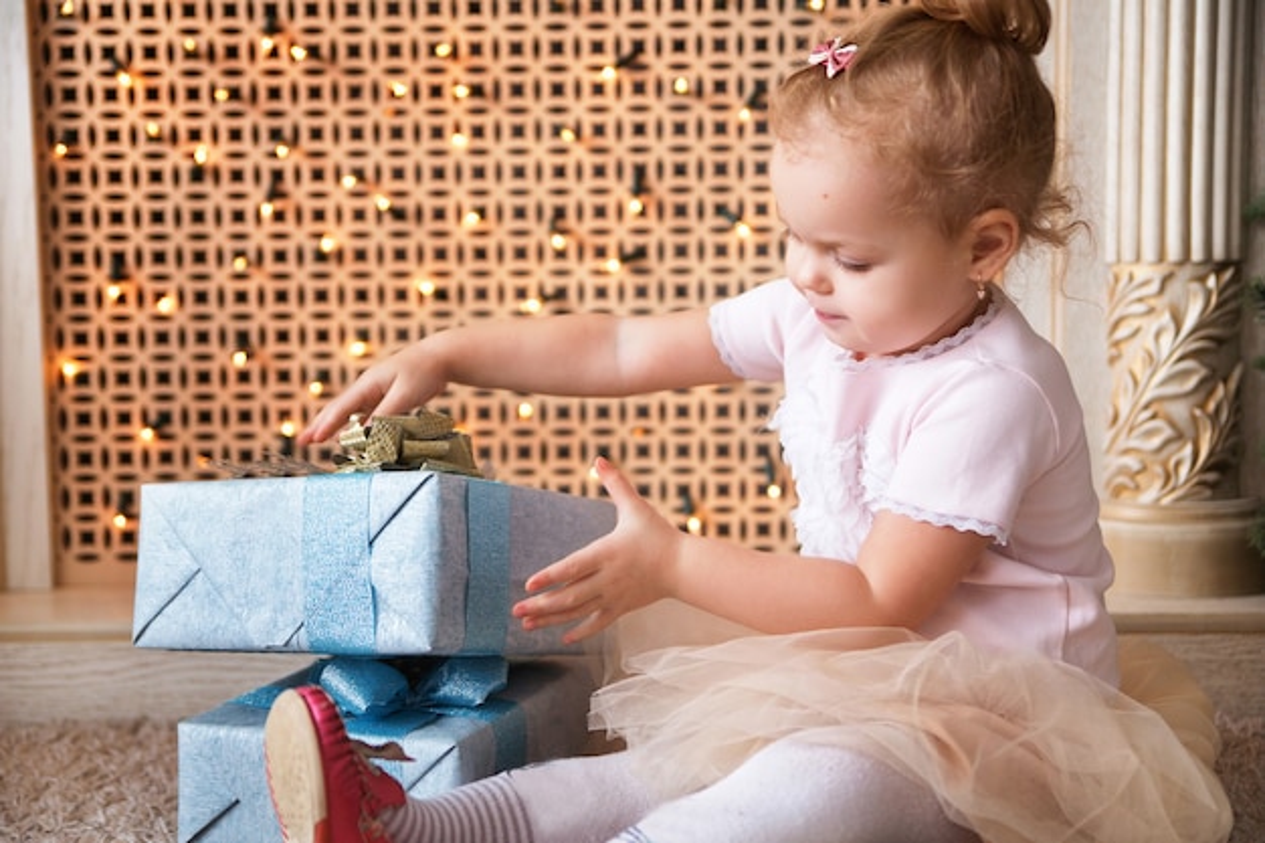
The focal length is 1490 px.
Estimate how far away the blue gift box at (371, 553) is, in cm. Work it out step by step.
Edge pixels: (138, 526), (613, 526)
Actual size ~ 34.4 cm
Apparent size = 613 - 138 = 475 px
Depth = focal length * actual size / apparent size = 1490 * 34.4 / 475 = 107.9 cm
